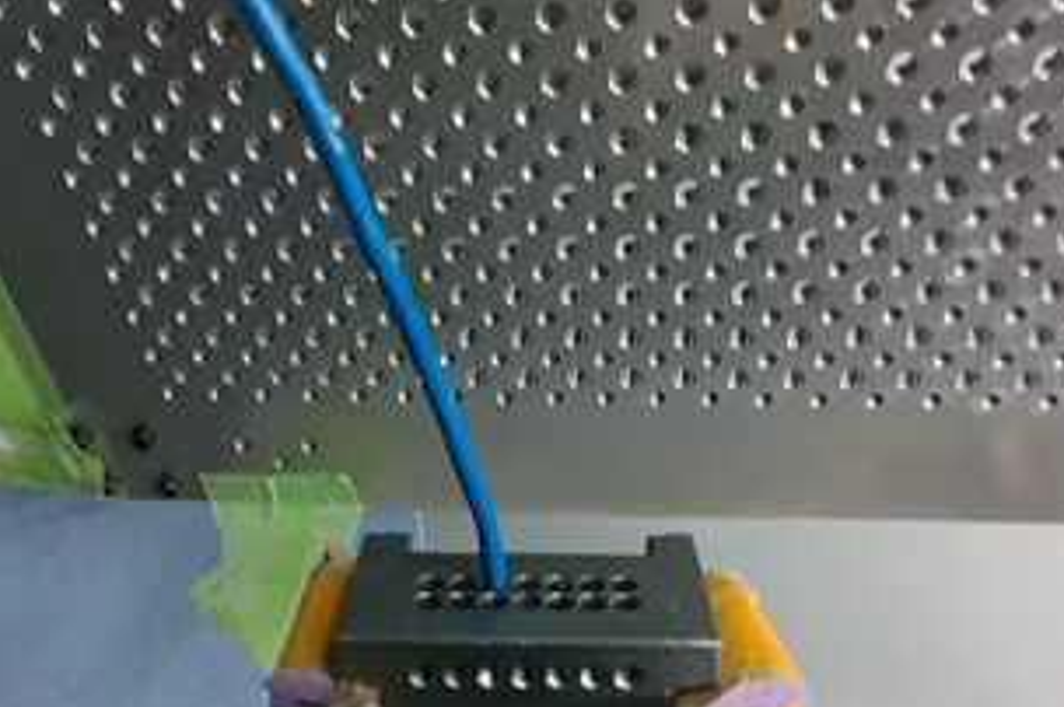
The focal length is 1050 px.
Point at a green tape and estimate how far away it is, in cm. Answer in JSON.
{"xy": [292, 512], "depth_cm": 48.3}
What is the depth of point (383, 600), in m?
0.117
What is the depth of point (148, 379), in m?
0.434
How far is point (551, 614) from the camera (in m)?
0.115
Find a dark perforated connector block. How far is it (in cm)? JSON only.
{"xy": [596, 638], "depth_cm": 11.1}
